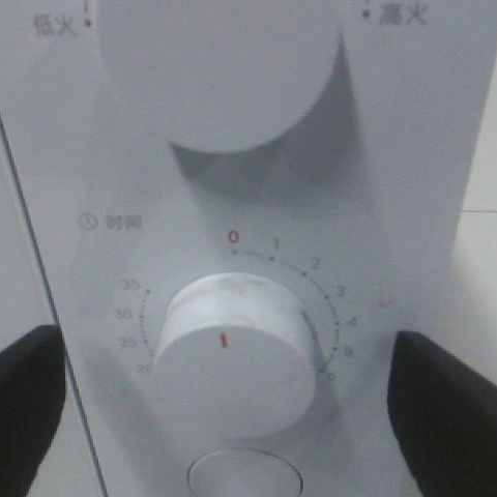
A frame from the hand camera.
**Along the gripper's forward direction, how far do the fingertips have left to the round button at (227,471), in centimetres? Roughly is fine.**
2

